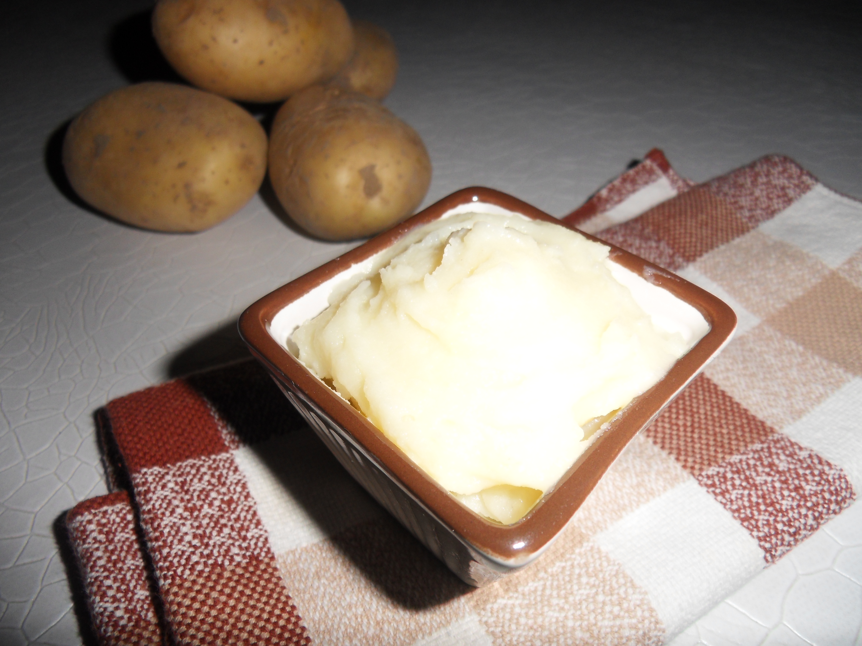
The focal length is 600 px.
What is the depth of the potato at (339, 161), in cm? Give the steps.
Endpoints: (267, 163), (431, 163)
Real size ≈ 7.3 cm
Size in the image = 431 − 267 = 164 px
Depth = focal length × real size / size in the image = 600 × 7.3 / 164 = 26.7 cm
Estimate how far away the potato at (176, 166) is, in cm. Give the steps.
Endpoints: (61, 156), (267, 156)
Real size ≈ 9.2 cm
Size in the image = 267 − 61 = 206 px
Depth = focal length × real size / size in the image = 600 × 9.2 / 206 = 26.8 cm
